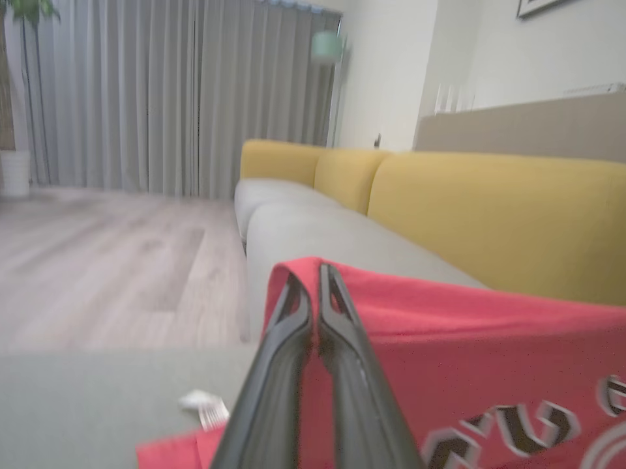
Q1. Looking at this photo, what's the depth of point (559,367)? Round it.
A1. about 18 centimetres

Q2. Determine whether point (259,156) or point (186,129) is closer to the camera.
A2. point (259,156)

Q3. What is the distance between point (186,129) and point (236,376), measured point to point? Round it.
A3. about 339 centimetres

Q4. How long would a straight line from point (259,156) to point (141,102) be? Round it.
A4. about 141 centimetres

Q5. Quick one: point (141,102) or point (576,142), which is farther out from the camera?
A5. point (141,102)

Q6. How far back from the lens is point (236,376)? Round it.
A6. about 33 centimetres

Q7. What distance is point (465,445) from the camera at? Round it.
A7. about 20 centimetres

